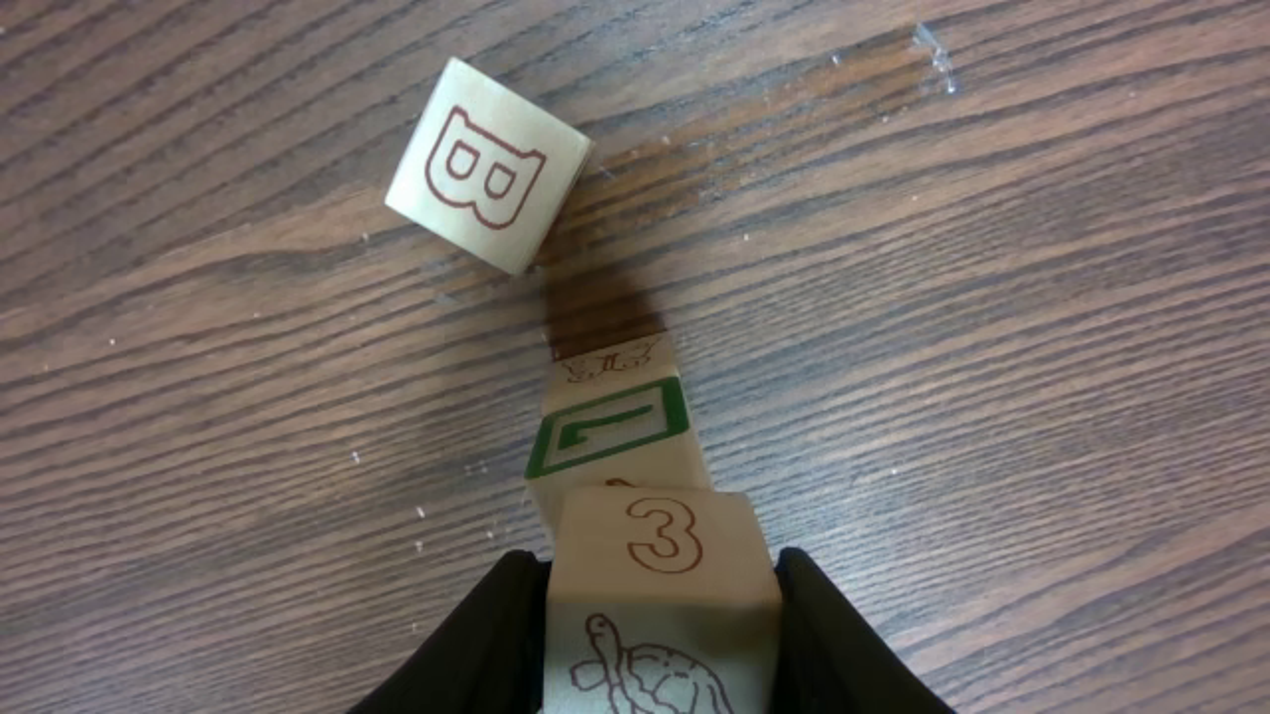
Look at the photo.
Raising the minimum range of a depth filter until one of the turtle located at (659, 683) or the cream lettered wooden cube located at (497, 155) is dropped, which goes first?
the turtle

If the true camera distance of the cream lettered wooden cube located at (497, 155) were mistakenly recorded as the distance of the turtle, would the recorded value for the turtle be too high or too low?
too high

